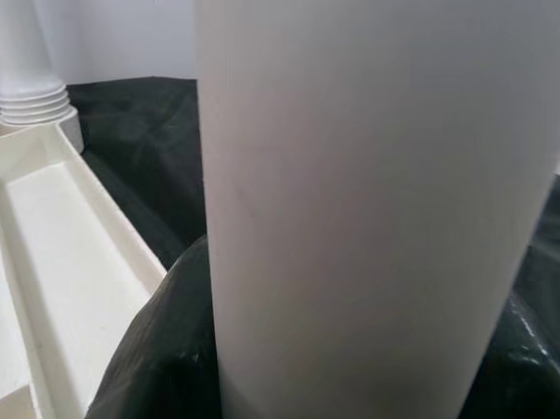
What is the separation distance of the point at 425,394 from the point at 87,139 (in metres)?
0.432

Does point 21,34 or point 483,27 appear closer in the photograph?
point 483,27

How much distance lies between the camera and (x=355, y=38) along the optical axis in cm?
4.3

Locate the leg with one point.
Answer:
(362, 212)

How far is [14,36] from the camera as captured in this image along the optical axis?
359 mm

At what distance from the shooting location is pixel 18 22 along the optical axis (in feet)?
1.170

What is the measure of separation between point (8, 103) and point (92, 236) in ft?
0.671

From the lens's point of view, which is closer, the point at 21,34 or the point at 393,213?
the point at 393,213

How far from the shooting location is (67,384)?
0.571 feet

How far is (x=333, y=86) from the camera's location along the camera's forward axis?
0.148 ft

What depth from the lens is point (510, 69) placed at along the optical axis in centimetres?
4.4

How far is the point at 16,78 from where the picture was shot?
37.0 centimetres

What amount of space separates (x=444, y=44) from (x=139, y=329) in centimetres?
5.6

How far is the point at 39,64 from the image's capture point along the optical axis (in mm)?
373

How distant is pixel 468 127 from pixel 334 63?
0.057 feet

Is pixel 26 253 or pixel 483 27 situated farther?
pixel 26 253

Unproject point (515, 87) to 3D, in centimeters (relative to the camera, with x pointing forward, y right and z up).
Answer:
(4.5, 2.7, 1.4)

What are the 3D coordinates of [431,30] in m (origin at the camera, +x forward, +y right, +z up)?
(0.042, 0.016, 0.019)
